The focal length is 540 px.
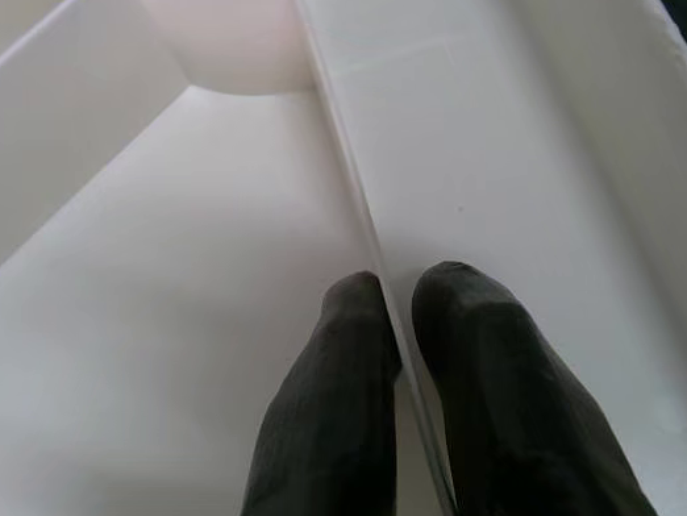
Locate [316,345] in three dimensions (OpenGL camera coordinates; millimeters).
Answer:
(-4, -12, -75)

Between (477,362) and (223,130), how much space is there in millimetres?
89

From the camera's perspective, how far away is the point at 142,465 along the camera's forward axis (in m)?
0.10

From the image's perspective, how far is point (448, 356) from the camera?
0.07m

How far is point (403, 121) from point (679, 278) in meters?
0.07

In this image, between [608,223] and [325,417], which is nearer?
[325,417]

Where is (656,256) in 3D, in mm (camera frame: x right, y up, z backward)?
(60, 0, -100)

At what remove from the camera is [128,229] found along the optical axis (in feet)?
0.41

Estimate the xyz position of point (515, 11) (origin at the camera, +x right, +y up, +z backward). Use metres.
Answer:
(0.041, 0.058, -0.123)

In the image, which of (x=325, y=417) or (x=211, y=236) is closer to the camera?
(x=325, y=417)

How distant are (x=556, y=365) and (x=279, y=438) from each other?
35 millimetres

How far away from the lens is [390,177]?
117 mm

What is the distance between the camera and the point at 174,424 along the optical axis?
0.330ft

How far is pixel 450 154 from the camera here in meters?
0.12

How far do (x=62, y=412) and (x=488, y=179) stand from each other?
99mm

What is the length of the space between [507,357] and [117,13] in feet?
0.33

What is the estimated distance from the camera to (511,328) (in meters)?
0.07

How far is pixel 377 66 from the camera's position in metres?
0.13

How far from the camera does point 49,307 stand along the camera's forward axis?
0.389 ft

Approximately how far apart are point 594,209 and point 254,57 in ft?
0.27
